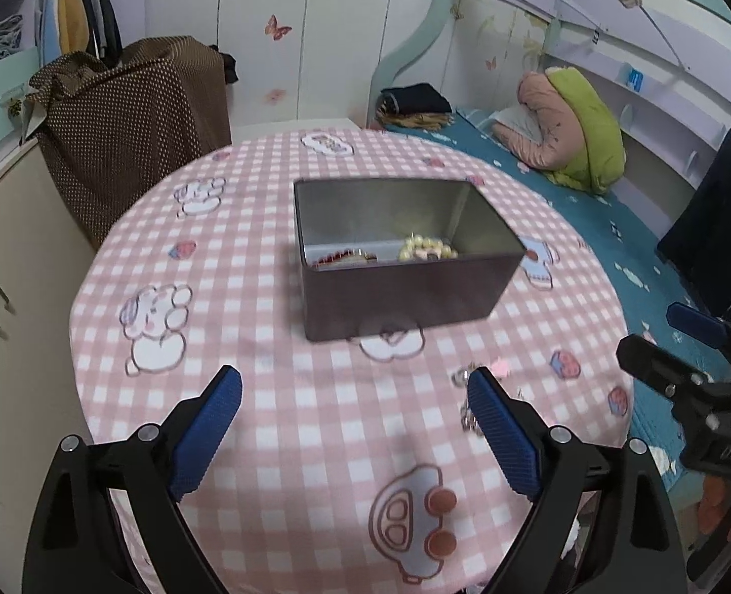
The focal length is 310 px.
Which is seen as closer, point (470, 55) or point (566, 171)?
point (566, 171)

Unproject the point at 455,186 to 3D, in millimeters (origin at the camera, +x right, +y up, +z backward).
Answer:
(75, 91, -238)

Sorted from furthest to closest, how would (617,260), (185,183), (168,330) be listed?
(617,260), (185,183), (168,330)

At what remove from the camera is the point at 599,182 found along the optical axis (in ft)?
3.571

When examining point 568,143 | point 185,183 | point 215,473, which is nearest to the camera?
point 215,473

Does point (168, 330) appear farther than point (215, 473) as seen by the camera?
Yes

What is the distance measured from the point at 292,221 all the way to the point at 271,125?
1304 mm

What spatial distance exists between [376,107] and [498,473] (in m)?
1.608

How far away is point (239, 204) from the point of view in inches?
11.45

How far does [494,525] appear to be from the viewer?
5.05 inches

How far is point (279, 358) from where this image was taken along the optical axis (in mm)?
188

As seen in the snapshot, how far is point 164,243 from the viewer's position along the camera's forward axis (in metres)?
0.242

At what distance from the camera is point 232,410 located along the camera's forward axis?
4.09 inches

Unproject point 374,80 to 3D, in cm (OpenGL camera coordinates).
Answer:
(5.4, 108.3, -128.5)

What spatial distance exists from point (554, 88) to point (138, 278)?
1.670 meters

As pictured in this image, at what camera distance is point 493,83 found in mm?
1439

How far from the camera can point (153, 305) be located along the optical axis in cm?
19.8

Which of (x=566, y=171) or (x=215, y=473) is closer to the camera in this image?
(x=215, y=473)

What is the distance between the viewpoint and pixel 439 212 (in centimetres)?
25.7

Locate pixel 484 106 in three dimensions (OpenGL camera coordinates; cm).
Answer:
(74.4, 116.2, -155.0)

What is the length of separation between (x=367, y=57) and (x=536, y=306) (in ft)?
4.977

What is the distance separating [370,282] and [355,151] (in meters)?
0.308

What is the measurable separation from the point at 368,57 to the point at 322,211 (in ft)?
4.819
